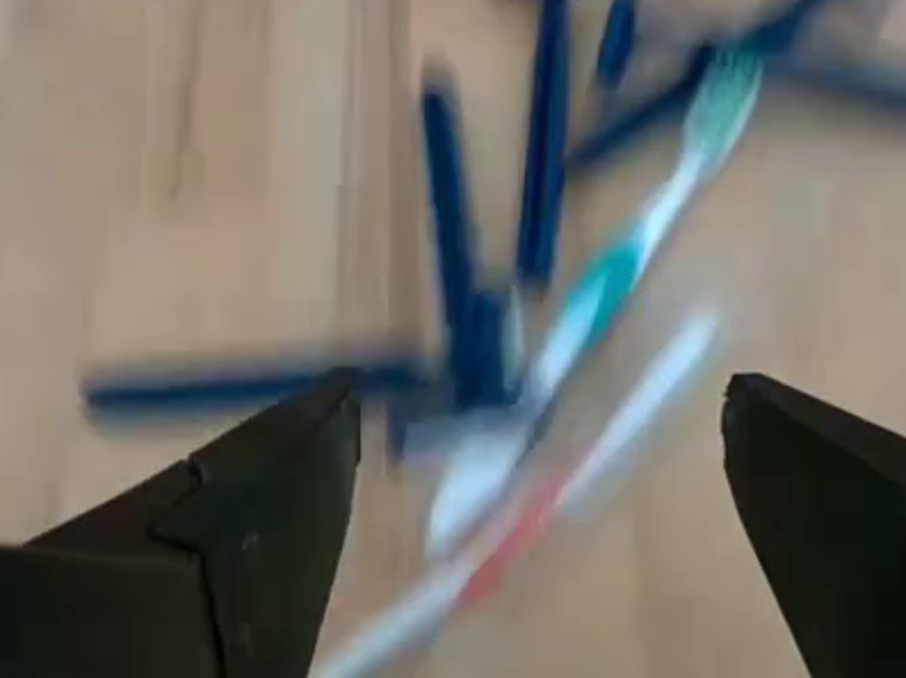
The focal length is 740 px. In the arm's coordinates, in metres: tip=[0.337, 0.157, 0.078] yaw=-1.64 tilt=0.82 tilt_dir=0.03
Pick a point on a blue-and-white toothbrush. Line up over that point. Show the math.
Blue-and-white toothbrush: pixel (489, 450)
Spot straight below the gripper: (541, 490)
Gap right in the image ≈ -0.013 m
Gap up in the image ≈ 0.009 m
Image right, in the arm's axes = (cos(yaw), sin(yaw)) = (cos(-1.64), sin(-1.64)) = (-0.069, -0.998)
Image up, in the arm's axes = (-sin(yaw), cos(yaw)) = (0.998, -0.069)
Move = gap right * image right + gap up * image up = -0.013 * (-0.069, -0.998) + 0.009 * (0.998, -0.069) = (0.010, 0.012) m
Goal = tip + move = (0.337, 0.157) + (0.010, 0.012) = (0.347, 0.169) m
Length of the move = sqrt(0.010^2 + 0.012^2) = 0.016 m
Lined up to begin with (within 0.02 m)? 0.016 < 0.02, so yes
